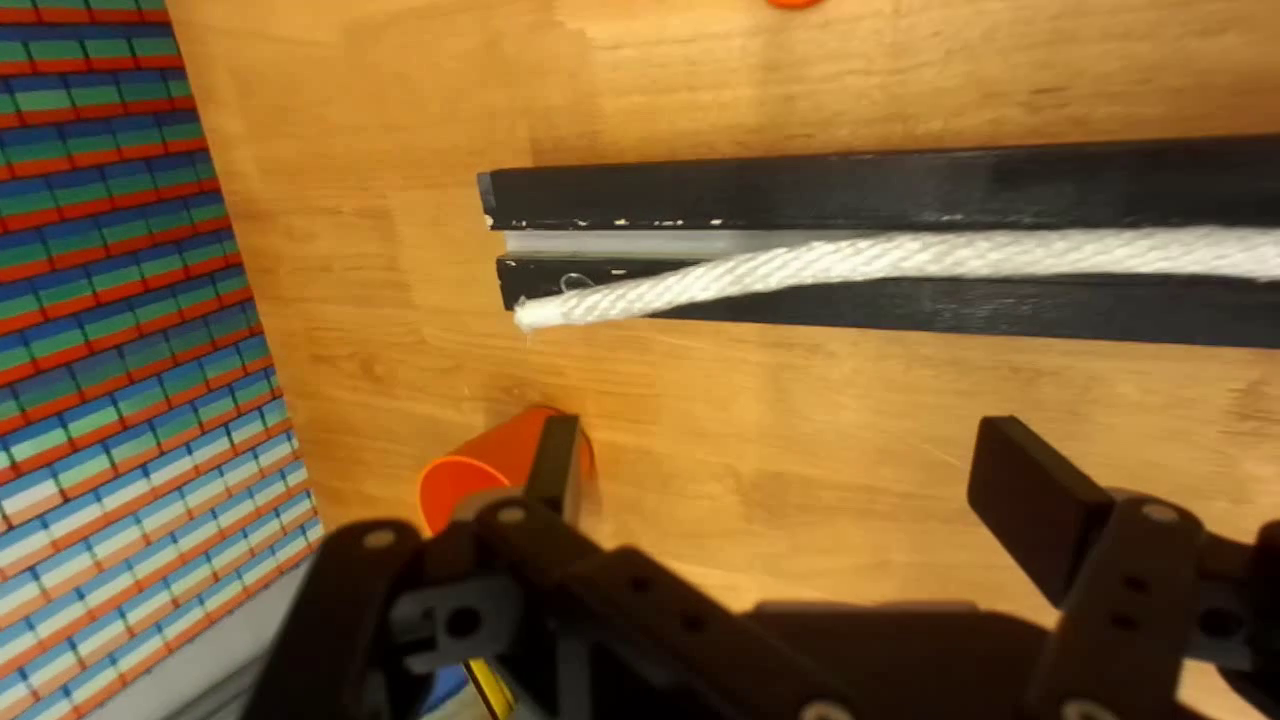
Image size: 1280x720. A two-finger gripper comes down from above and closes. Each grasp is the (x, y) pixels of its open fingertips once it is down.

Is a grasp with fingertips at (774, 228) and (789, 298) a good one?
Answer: Yes

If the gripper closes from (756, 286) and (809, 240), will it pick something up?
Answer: No

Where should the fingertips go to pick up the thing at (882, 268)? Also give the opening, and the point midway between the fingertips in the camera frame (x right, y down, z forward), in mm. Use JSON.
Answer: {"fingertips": [[732, 226], [749, 313]], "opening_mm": 38, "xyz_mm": [42, -39, 309]}

